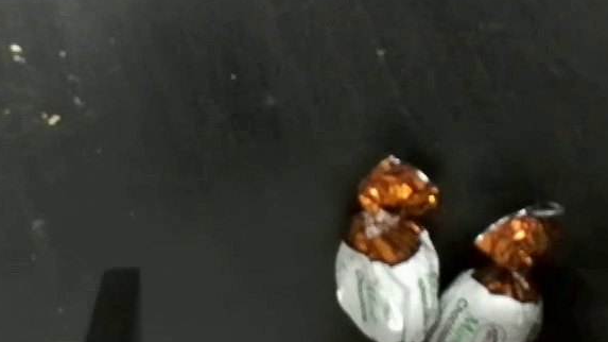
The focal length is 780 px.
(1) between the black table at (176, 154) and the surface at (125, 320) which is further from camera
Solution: The black table at (176, 154).
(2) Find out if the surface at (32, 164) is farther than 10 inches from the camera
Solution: No.
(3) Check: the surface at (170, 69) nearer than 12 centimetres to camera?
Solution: No.
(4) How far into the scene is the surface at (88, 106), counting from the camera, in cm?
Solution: 16.7 centimetres.
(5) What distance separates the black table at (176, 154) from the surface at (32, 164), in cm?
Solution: 3.5 centimetres.
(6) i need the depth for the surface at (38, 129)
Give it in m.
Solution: 0.170 metres.
